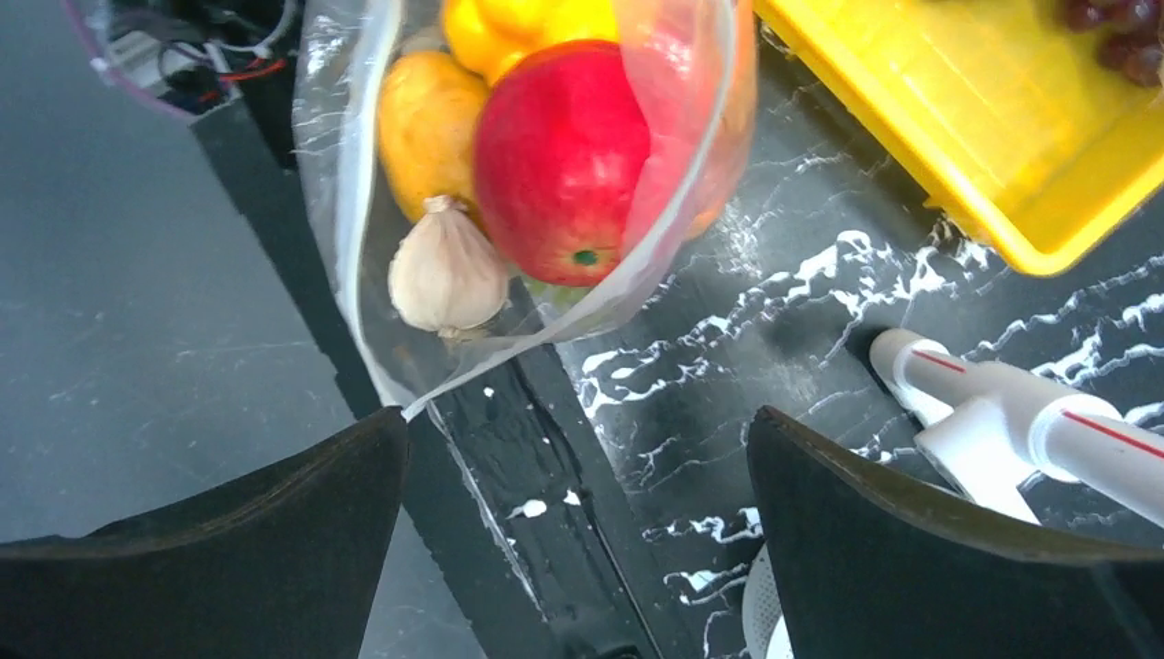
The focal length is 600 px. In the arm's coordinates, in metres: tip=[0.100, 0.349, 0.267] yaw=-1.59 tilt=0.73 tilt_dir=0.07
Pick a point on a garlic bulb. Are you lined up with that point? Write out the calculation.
Garlic bulb: at (446, 271)
Spot straight below the gripper: (602, 309)
Error right in the image ≈ -0.051 m
Error up in the image ≈ 0.033 m
Image right, in the arm's axes = (cos(yaw), sin(yaw)) = (cos(-1.59), sin(-1.59)) = (-0.019, -1.000)
Image up, in the arm's axes = (-sin(yaw), cos(yaw)) = (1.000, -0.019)
Move = error right * image right + error up * image up = -0.051 * (-0.019, -1.000) + 0.033 * (1.000, -0.019) = (0.034, 0.050) m
New position = tip + move = (0.100, 0.349) + (0.034, 0.050) = (0.134, 0.399) m
Distance to move = sqrt(0.034^2 + 0.050^2) = 0.060 m
Lined up (within 0.02 m)? 0.060 >= 0.02, so no
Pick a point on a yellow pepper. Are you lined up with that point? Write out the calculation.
Yellow pepper: at (498, 30)
Spot straight below the gripper: (602, 309)
Error right in the image ≈ -0.032 m
Error up in the image ≈ 0.115 m
Image right, in the arm's axes = (cos(yaw), sin(yaw)) = (cos(-1.59), sin(-1.59)) = (-0.019, -1.000)
Image up, in the arm's axes = (-sin(yaw), cos(yaw)) = (1.000, -0.019)
Move = error right * image right + error up * image up = -0.032 * (-0.019, -1.000) + 0.115 * (1.000, -0.019) = (0.116, 0.030) m
New position = tip + move = (0.100, 0.349) + (0.116, 0.030) = (0.216, 0.379) m
Distance to move = sqrt(0.116^2 + 0.030^2) = 0.120 m
Lined up (within 0.02 m)? 0.120 >= 0.02, so no
